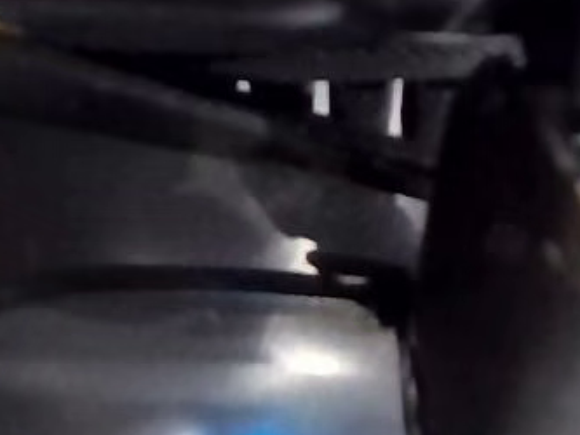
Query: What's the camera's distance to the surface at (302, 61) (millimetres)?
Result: I'd estimate 68 mm.
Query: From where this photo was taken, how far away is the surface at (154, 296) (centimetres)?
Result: Estimated at 9 cm.
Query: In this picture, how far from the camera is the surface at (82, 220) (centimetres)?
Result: Maybe 9 cm.
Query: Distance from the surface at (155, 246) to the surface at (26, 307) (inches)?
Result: Looks like 1 in.
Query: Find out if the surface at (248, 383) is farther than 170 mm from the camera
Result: no
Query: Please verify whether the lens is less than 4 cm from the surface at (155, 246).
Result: no
